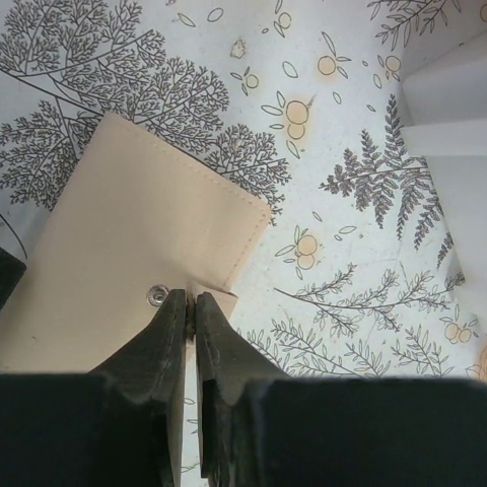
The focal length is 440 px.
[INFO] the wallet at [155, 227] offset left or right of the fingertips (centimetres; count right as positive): -1.4
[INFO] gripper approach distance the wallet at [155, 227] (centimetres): 3.0
